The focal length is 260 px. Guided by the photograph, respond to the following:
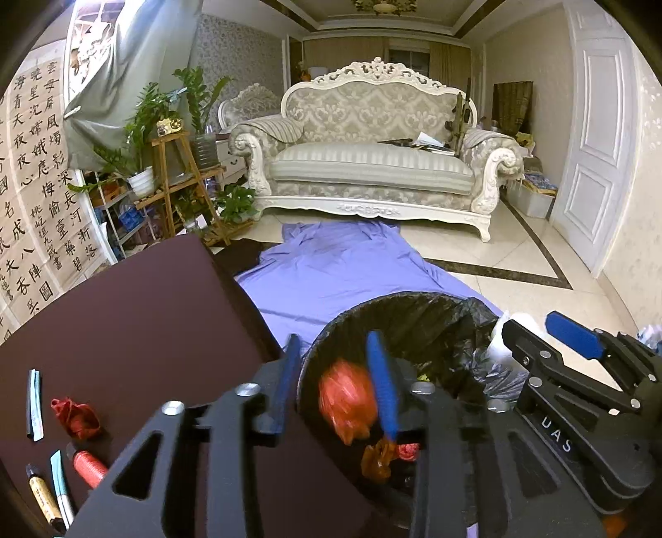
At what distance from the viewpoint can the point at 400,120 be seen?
1.61 meters

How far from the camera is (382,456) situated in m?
0.26

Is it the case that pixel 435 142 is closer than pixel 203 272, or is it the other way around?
pixel 203 272

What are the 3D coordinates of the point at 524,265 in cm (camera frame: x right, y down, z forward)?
(117.6, -8.0, 124.3)

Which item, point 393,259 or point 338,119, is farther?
point 338,119

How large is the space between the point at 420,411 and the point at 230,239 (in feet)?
5.26

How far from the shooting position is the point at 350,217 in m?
1.65

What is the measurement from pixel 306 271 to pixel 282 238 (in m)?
0.37

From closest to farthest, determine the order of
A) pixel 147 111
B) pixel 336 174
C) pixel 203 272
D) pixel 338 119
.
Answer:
pixel 203 272 < pixel 147 111 < pixel 336 174 < pixel 338 119

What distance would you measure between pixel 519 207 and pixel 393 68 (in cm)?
171.0

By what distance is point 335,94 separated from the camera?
163.9cm

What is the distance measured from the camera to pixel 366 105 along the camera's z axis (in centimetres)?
161.5

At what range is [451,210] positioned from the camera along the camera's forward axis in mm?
1381

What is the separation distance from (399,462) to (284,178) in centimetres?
156.0

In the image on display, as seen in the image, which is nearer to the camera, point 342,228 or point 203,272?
point 203,272

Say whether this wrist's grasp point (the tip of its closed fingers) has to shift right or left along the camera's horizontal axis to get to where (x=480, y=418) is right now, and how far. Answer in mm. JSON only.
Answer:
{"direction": "right", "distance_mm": 46}

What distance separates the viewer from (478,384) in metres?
0.26

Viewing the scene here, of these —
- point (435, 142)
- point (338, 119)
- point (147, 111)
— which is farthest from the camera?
point (338, 119)

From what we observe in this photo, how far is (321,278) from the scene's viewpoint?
47.16 inches

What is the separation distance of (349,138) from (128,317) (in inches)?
77.69

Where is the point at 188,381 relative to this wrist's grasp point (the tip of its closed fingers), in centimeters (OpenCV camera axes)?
(-10.5, 3.9, 2.0)

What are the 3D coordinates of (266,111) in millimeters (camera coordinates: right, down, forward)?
(-943, -2327, 2895)

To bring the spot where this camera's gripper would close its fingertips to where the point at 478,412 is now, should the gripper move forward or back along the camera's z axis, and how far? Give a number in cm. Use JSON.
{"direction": "back", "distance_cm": 6.7}

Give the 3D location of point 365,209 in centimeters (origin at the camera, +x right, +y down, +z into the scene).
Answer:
(18.9, -42.7, 151.1)

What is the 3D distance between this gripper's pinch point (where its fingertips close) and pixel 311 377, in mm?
125

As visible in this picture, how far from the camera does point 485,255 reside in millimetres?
1322

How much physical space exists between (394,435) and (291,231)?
1547mm
